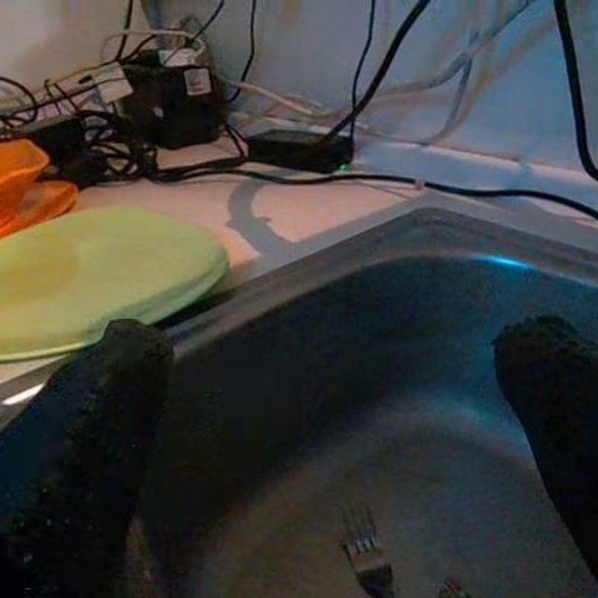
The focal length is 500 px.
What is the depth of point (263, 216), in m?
0.50
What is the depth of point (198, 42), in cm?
75.2
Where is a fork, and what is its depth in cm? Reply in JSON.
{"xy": [361, 547], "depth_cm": 37.8}
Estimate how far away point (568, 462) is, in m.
0.08
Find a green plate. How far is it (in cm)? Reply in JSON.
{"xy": [37, 293], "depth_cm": 38.2}
